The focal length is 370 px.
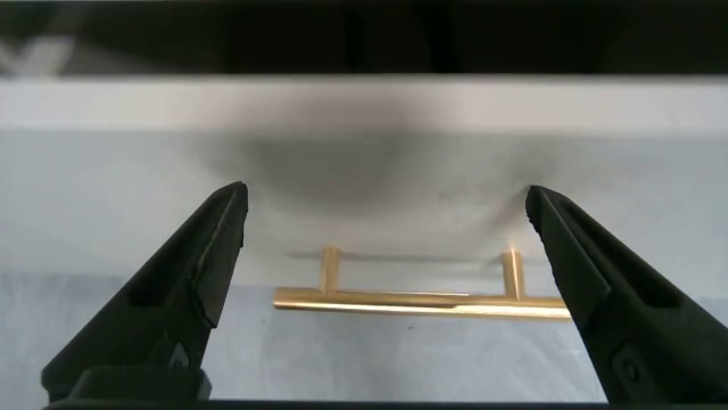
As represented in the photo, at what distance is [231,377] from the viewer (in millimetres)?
572

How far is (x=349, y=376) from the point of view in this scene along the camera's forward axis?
0.58 meters

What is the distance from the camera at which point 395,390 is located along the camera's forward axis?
576 millimetres

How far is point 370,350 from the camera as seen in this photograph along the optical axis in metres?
0.58

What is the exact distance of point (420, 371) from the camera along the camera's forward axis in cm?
57.0
